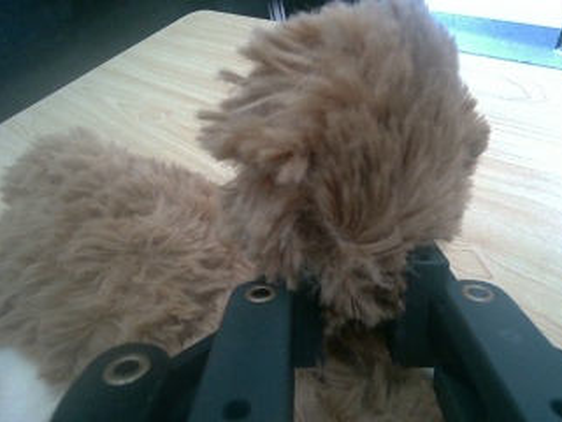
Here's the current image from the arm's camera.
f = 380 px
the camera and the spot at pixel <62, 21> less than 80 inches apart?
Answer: Yes.
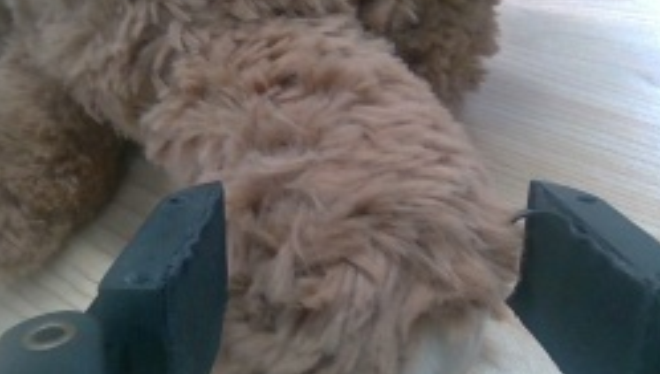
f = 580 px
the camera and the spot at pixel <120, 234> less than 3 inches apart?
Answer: No.
